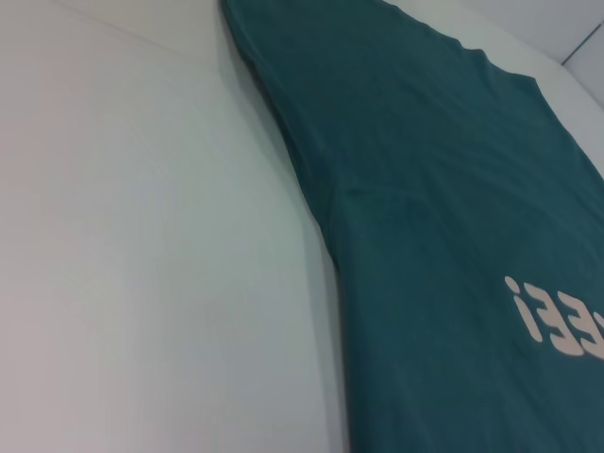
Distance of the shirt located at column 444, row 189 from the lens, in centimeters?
Around 43.8 cm.
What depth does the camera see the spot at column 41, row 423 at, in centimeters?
Around 17.0 cm.
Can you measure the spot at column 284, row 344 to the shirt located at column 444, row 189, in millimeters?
Around 240 mm.
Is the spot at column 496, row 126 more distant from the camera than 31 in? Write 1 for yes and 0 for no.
0
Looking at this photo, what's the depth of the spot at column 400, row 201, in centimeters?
Around 38.5 cm.
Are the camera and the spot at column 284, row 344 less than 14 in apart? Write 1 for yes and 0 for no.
1
